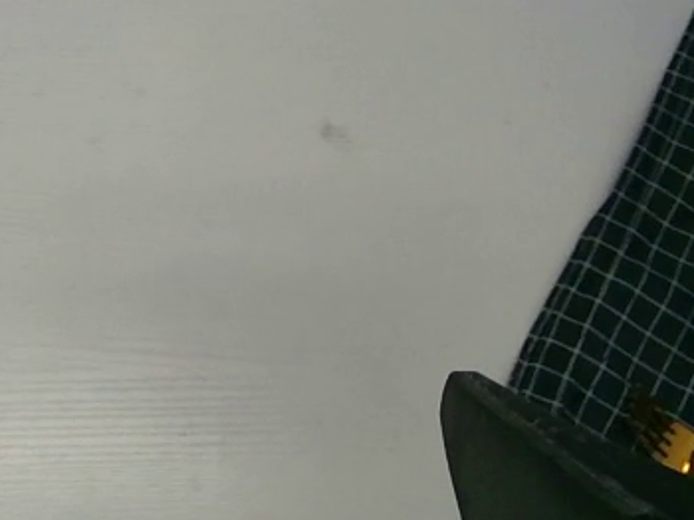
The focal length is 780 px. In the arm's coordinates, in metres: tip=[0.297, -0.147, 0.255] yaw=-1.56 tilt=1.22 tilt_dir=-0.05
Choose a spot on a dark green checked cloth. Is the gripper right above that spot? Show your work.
Dark green checked cloth: at (643, 308)
Where the gripper would land: (155, 493)
Offset right in the image ≈ 0.263 m
Offset up in the image ≈ 0.101 m
Image right, in the arm's axes = (cos(yaw), sin(yaw)) = (cos(-1.56), sin(-1.56)) = (0.011, -1.000)
Image up, in the arm's axes = (-sin(yaw), cos(yaw)) = (1.000, 0.011)
Move = offset right × image right + offset up × image up = 0.263 × (0.011, -1.000) + 0.101 × (1.000, 0.011) = (0.104, -0.262) m
Goal = tip + move = (0.297, -0.147) + (0.104, -0.262) = (0.401, -0.409) m
Length of the move = √(0.104² + (-0.262)²) = 0.282 m
Lined up (within 0.02 m)? 0.282 ≥ 0.02, so no
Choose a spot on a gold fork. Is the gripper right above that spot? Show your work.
Gold fork: at (671, 441)
Where the gripper would land: (155, 493)
Offset right in the image ≈ 0.268 m
Offset up in the image ≈ 0.028 m
Image right, in the arm's axes = (cos(yaw), sin(yaw)) = (cos(-1.56), sin(-1.56)) = (0.011, -1.000)
Image up, in the arm's axes = (-sin(yaw), cos(yaw)) = (1.000, 0.011)
Move = offset right × image right + offset up × image up = 0.268 × (0.011, -1.000) + 0.028 × (1.000, 0.011) = (0.031, -0.268) m
Goal = tip + move = (0.297, -0.147) + (0.031, -0.268) = (0.328, -0.415) m
Length of the move = √(0.031² + (-0.268)²) = 0.270 m
Lined up (within 0.02 m)? 0.270 ≥ 0.02, so no
